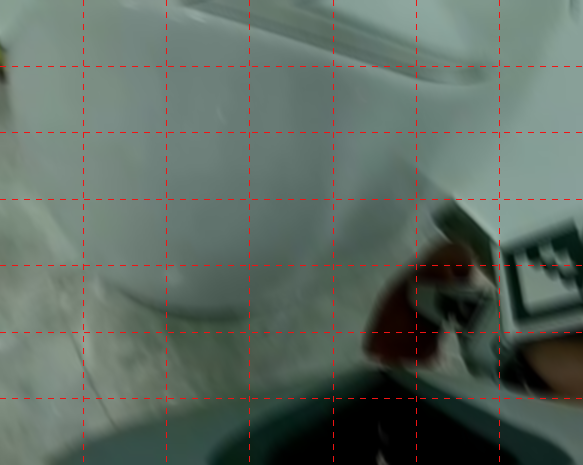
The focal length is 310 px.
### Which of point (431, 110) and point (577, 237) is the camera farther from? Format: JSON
{"result": "point (431, 110)"}

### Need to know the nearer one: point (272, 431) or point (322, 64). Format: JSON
{"result": "point (272, 431)"}

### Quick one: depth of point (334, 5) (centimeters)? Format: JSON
{"result_cm": 13.1}

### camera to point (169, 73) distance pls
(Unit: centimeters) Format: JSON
{"result_cm": 14.3}

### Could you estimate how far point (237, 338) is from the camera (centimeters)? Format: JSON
{"result_cm": 45.4}

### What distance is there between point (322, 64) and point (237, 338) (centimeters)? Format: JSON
{"result_cm": 39.7}

